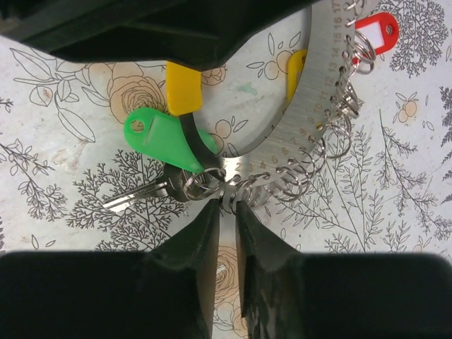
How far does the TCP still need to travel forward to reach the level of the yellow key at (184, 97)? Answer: 0.025 metres
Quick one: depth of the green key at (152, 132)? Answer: 0.128 metres
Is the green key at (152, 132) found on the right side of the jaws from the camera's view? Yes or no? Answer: no
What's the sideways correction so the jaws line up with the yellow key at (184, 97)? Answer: left 0.019 metres
